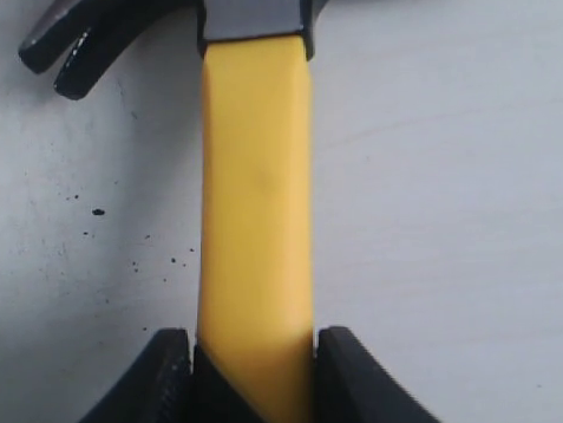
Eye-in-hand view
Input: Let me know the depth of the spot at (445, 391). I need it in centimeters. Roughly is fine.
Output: The spot at (445, 391) sits about 16 cm away.
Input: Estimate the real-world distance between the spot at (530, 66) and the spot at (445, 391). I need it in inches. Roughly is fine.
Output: ~3 in
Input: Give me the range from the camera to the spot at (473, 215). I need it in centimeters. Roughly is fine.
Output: The depth is 15 cm.
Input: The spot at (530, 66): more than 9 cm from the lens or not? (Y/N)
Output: Y
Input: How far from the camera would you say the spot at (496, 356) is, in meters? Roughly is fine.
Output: About 0.16 m from the camera.
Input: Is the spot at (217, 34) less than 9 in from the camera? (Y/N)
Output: Y
